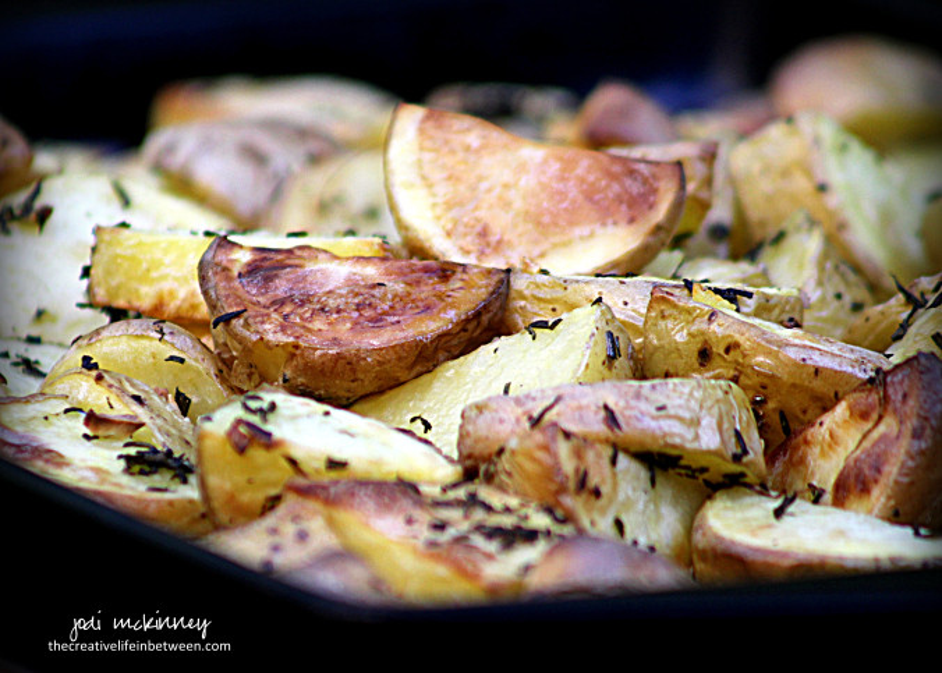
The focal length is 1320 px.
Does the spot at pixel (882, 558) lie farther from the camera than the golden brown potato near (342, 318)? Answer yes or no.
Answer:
no
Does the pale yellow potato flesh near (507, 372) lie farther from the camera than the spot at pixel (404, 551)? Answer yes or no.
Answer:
yes
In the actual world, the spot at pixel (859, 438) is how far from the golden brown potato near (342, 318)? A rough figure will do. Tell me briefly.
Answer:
Straight line: 84 millimeters.
